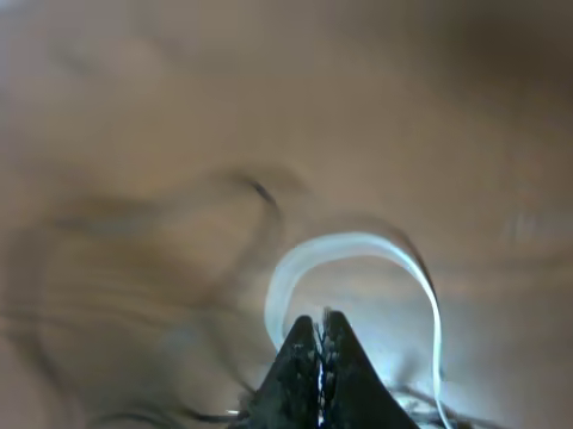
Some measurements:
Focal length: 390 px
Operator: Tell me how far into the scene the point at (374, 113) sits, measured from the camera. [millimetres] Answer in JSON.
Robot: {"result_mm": 268}
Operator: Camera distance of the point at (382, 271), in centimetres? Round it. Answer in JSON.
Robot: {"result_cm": 27}
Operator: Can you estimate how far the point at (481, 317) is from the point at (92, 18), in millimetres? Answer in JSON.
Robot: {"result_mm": 386}
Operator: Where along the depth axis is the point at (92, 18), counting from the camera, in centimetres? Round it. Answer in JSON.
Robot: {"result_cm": 33}
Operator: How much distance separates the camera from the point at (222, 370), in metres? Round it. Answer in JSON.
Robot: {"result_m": 0.31}
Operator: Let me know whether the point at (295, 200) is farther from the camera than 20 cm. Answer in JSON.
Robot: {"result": true}
